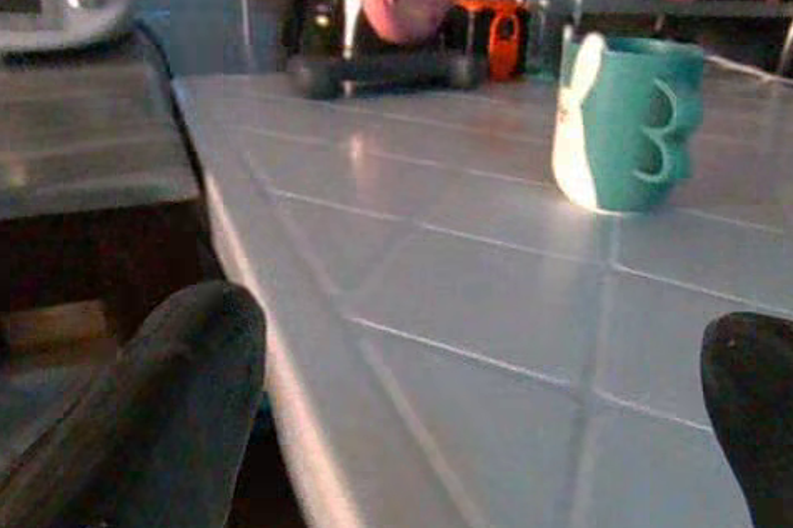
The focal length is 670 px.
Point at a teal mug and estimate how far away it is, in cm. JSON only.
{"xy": [630, 109], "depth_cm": 35.5}
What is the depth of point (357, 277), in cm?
30.8
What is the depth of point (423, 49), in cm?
72.6
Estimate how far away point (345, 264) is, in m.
0.320
